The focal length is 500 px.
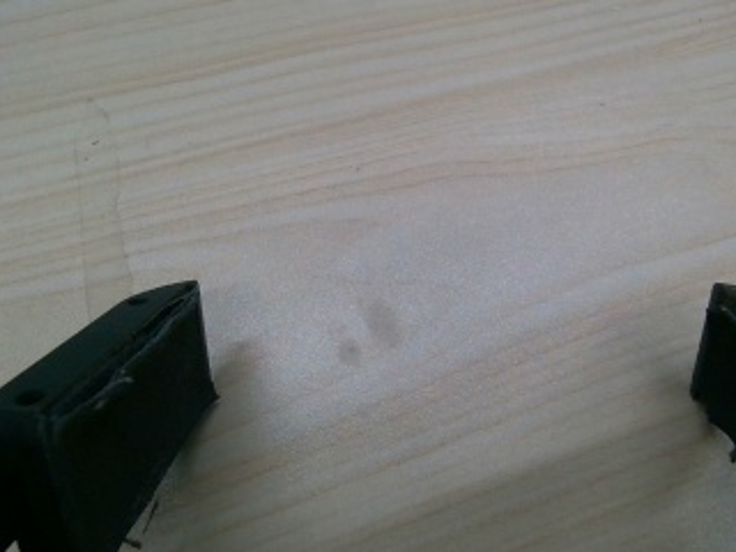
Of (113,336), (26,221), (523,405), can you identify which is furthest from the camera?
(26,221)

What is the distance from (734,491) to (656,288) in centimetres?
4.0

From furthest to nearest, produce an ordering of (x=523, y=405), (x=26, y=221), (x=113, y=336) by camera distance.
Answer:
1. (x=26, y=221)
2. (x=523, y=405)
3. (x=113, y=336)

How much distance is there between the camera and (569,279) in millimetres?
104

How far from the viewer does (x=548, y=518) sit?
0.084 meters

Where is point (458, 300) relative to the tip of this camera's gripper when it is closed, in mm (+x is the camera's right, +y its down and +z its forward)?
(1, -2, -9)

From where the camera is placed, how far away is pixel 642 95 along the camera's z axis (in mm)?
125

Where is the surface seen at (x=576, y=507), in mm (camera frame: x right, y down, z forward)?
(37, 41, 85)

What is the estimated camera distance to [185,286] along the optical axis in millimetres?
85

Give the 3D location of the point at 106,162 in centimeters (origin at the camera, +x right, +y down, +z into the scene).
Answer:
(-6.3, -2.8, 12.6)

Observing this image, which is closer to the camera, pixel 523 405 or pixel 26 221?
pixel 523 405

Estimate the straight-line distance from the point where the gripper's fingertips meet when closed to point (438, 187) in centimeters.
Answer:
2.9

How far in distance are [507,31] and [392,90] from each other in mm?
40

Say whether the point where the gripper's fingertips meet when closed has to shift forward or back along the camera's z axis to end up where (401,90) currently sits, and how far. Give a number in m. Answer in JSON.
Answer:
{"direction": "forward", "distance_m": 0.018}

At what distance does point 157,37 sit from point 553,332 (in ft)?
0.436

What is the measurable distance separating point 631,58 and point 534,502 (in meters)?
0.117

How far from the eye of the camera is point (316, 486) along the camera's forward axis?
9.0 centimetres

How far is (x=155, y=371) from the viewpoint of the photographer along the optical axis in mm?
73

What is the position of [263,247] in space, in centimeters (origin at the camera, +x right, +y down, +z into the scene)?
(-2.3, -0.6, 11.2)

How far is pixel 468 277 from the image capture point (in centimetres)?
10.6

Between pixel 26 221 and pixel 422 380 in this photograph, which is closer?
pixel 422 380

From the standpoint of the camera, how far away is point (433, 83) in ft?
0.430

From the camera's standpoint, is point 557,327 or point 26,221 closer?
point 557,327

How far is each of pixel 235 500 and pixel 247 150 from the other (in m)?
0.079

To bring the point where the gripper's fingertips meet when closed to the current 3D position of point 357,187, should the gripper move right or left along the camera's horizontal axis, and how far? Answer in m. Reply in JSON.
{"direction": "left", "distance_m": 0.021}

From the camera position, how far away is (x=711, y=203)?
10.9 cm

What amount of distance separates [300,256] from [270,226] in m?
0.011
